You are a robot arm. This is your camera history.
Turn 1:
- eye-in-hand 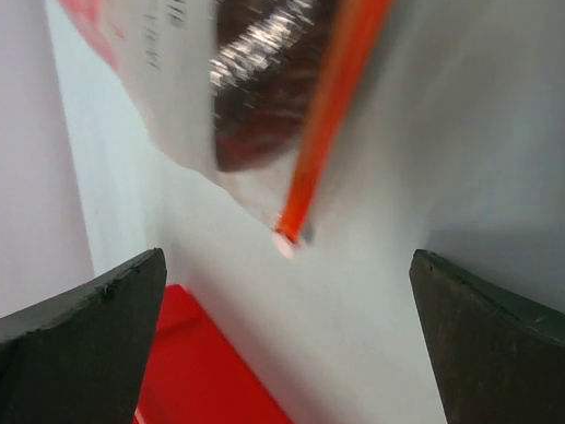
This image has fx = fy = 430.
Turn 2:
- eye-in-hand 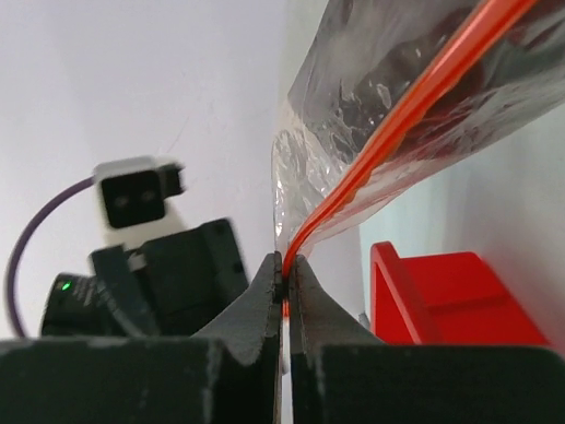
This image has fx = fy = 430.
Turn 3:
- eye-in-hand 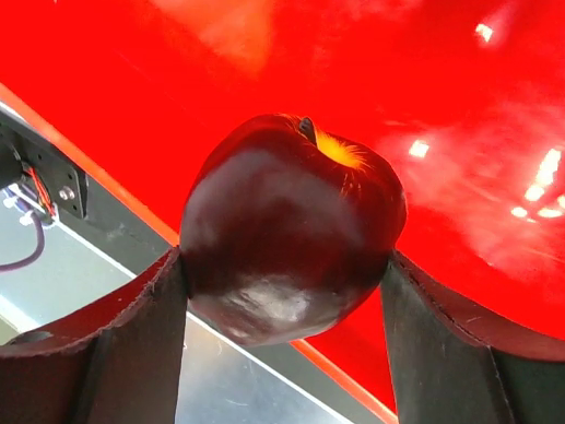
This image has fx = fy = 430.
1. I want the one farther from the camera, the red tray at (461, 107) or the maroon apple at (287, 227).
The red tray is further away.
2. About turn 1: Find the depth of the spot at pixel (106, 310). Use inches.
It's about 4.0 inches away.
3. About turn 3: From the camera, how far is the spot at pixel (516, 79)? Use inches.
Approximately 7.3 inches.
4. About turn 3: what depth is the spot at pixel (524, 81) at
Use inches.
I'd say 7.2 inches.
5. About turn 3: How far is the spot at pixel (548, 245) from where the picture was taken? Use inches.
It's about 8.4 inches away.
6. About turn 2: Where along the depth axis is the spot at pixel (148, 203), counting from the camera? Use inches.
Depth: 11.1 inches.
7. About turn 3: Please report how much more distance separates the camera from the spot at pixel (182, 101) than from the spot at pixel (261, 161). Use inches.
6.5 inches farther.
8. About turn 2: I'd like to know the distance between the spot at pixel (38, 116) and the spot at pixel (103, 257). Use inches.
My estimate is 22.0 inches.
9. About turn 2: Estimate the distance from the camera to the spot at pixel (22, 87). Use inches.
Somewhere near 26.3 inches.
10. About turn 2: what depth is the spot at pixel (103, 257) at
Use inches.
Depth: 9.6 inches.
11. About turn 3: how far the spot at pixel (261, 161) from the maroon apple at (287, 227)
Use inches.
0.8 inches or so.
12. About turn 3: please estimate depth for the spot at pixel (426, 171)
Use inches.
Looks like 9.0 inches.
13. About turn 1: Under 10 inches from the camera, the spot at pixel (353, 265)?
yes
